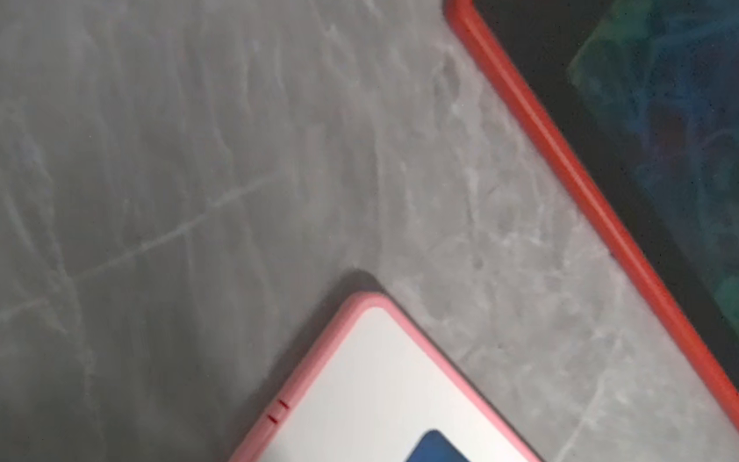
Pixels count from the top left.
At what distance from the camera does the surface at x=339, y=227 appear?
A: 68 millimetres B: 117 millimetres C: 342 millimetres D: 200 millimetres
B

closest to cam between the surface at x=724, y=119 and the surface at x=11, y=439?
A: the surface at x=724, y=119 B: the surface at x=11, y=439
B

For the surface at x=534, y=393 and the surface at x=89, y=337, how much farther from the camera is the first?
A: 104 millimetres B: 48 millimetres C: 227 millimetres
B

